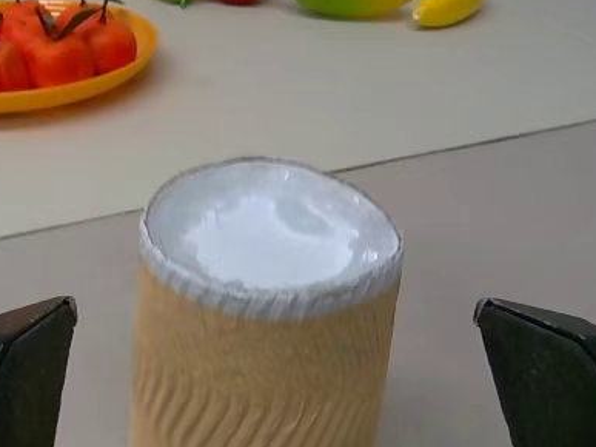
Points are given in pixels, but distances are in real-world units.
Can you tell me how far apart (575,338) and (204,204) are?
2.98 inches

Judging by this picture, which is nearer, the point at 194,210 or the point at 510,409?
the point at 510,409

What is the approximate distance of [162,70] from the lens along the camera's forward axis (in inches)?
16.71

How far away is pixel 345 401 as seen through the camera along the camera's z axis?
0.417ft

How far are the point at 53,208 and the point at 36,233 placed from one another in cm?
1.9

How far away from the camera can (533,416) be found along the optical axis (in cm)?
8.8

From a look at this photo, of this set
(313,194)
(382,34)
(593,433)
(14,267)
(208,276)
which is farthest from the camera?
(382,34)

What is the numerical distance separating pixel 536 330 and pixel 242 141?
269 millimetres

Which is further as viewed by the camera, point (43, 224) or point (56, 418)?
point (43, 224)

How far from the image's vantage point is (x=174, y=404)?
12.2 centimetres

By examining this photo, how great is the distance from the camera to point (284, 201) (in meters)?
0.13

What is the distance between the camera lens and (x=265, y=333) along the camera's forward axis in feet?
0.36

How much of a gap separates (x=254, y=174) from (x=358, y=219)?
2.7cm

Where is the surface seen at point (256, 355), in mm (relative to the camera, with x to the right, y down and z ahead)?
(-8, 25, 112)

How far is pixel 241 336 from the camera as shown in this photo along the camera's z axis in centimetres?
11.1

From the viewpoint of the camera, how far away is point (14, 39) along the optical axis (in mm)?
364

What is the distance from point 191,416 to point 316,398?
0.085 feet

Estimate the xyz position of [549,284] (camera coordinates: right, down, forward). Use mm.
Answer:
(99, 25, 254)

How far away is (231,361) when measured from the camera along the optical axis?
0.11 m

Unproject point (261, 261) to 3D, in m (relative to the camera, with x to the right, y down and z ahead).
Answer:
(-0.007, 0.007, 0.113)

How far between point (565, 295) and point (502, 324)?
170 millimetres

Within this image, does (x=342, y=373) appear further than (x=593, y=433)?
Yes

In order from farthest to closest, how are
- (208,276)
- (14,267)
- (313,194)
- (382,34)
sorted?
(382,34), (14,267), (313,194), (208,276)
